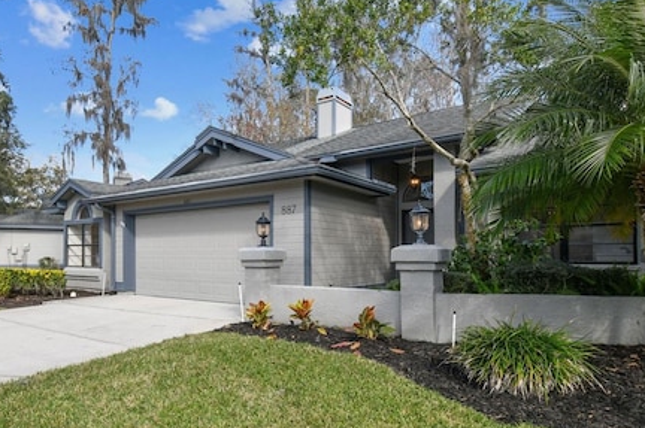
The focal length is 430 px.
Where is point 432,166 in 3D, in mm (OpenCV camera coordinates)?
(2774, -1172, 11303)

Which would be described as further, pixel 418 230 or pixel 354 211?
pixel 354 211

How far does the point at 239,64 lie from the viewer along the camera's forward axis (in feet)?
77.2

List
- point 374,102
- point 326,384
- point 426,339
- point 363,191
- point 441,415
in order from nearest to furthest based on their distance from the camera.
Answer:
point 441,415 → point 326,384 → point 426,339 → point 363,191 → point 374,102

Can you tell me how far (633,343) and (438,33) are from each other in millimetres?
6907

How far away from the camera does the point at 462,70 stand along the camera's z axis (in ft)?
30.0

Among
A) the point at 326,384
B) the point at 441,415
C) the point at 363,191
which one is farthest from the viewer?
the point at 363,191

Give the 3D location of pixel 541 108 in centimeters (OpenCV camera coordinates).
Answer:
(245, -117, 514)

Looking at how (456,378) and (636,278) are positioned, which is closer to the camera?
(456,378)

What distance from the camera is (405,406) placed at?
3653 millimetres

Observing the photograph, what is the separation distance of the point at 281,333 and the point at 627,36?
546 centimetres

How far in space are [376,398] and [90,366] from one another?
11.3 feet

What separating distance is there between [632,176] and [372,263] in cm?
666

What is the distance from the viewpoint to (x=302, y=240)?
9.02 meters

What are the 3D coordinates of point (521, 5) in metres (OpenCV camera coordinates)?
(3.36, -3.52, 7.88)

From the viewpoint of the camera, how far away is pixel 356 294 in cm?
674

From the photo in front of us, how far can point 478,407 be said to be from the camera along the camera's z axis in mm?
3753

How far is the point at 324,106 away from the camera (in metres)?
14.4

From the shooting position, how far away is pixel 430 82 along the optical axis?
18.0 metres

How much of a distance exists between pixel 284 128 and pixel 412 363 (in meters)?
19.1

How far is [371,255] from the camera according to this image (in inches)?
437

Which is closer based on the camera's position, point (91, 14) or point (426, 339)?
point (426, 339)

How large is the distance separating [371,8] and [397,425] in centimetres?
698
